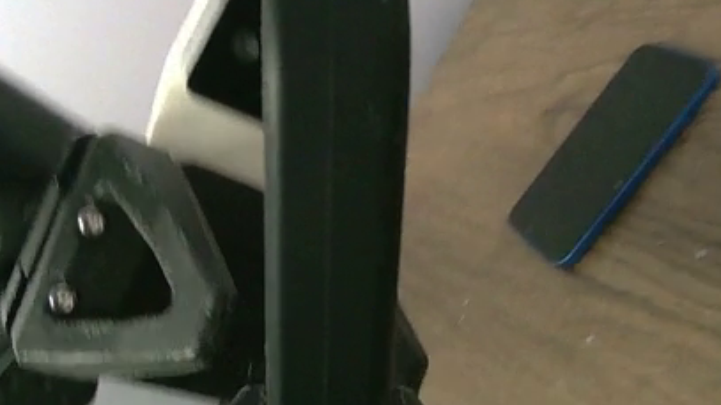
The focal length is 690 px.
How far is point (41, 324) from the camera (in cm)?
18.5
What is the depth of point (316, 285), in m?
0.064
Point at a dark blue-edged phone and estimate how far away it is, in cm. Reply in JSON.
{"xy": [615, 154], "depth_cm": 41.2}
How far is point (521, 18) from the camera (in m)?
0.600
